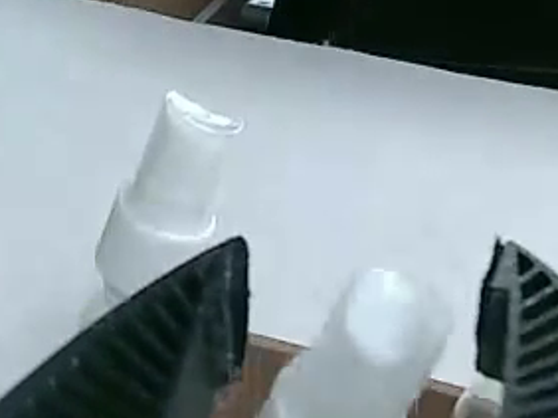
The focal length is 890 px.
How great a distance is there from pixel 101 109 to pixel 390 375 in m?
0.341

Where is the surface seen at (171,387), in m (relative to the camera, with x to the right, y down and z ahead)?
(-0.012, 0.021, 0.106)

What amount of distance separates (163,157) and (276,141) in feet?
0.809

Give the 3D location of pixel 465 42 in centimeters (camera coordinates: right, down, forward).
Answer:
(13.2, -11.7, 61.7)

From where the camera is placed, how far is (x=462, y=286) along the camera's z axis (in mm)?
350

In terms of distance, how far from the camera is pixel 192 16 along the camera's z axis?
1.385m

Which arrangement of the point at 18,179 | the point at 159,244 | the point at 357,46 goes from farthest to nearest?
the point at 357,46
the point at 18,179
the point at 159,244

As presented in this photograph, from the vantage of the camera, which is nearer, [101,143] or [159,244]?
[159,244]

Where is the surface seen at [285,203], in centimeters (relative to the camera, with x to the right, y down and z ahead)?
(0.3, -0.3, 39.0)

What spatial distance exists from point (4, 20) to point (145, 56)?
0.094m

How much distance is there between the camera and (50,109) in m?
0.446

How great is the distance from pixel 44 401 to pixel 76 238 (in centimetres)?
27.7

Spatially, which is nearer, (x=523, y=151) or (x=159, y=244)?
(x=159, y=244)

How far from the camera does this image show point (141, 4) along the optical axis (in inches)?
49.14

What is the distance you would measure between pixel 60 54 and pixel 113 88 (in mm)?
48

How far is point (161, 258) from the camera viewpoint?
0.187 m

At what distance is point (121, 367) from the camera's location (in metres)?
0.107

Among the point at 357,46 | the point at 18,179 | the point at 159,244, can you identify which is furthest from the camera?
the point at 357,46

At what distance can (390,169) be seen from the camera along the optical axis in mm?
408

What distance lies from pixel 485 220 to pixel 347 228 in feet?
0.196

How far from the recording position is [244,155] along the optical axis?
1.366 feet

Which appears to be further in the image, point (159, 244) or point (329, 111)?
point (329, 111)

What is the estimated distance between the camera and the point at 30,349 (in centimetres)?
32.5
